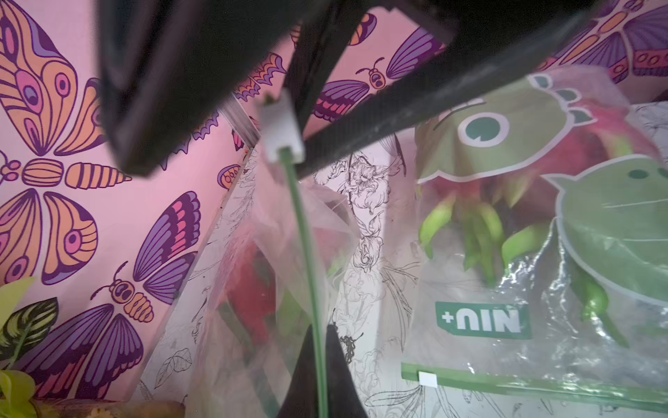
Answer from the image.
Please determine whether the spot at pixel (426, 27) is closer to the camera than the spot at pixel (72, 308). yes
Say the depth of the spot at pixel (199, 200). 49 centimeters
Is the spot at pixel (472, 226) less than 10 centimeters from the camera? no
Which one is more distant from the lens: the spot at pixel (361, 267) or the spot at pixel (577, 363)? the spot at pixel (361, 267)
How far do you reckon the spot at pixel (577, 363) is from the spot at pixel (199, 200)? 56 centimeters
